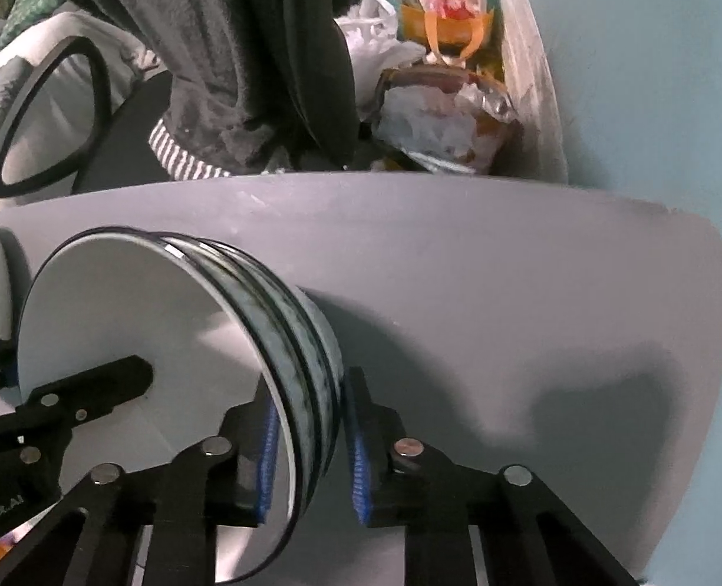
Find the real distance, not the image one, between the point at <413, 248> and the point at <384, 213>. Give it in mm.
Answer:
About 19 mm.
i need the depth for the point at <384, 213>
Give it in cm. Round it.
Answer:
About 15 cm.
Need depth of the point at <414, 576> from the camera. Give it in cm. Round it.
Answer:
About 4 cm.
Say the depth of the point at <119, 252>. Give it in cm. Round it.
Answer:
About 9 cm.
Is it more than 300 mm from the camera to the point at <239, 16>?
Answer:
No.
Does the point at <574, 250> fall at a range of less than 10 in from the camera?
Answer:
Yes.
